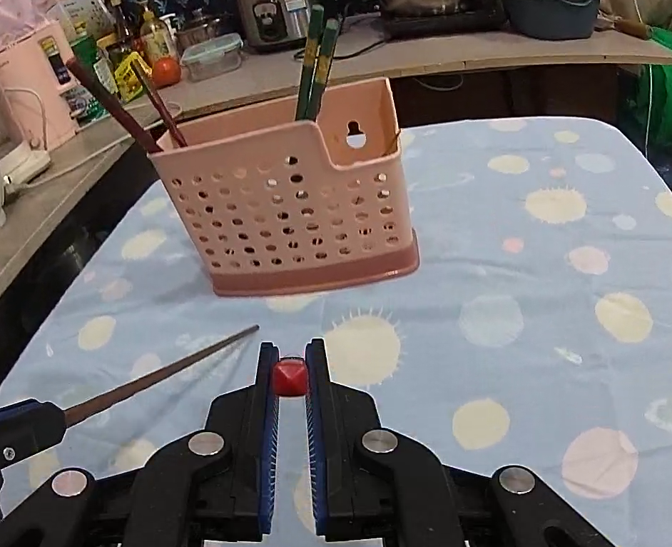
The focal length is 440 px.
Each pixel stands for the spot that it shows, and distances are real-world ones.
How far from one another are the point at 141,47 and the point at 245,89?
52.3 cm

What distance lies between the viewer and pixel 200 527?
64 millimetres

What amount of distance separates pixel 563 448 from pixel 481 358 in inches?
3.33

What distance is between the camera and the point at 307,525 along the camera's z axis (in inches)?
8.69

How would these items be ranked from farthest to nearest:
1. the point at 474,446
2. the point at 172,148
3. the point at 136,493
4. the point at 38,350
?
the point at 38,350
the point at 172,148
the point at 474,446
the point at 136,493

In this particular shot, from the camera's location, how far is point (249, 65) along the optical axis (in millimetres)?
940

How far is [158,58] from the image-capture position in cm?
94.6

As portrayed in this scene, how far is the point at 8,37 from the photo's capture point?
0.72m

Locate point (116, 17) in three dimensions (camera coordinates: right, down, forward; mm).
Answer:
(-622, -739, 1008)

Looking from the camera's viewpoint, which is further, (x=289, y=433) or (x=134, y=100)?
(x=134, y=100)

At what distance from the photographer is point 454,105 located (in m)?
0.83

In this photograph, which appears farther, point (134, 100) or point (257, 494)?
point (134, 100)

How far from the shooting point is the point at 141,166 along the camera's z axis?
0.80m

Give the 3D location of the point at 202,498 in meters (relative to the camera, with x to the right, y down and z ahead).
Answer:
(-0.023, 0.040, 0.069)

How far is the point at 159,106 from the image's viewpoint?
330 mm

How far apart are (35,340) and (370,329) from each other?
354 millimetres

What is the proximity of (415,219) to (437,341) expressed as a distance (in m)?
0.15

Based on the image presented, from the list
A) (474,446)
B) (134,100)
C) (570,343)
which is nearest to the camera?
(474,446)

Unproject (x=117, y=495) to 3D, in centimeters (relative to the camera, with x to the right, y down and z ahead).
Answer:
(-3.9, 4.2, 6.7)

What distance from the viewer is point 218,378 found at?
12.42 inches

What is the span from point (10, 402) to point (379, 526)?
41.7cm

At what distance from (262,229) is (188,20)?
4.003ft

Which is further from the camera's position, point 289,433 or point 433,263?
point 433,263
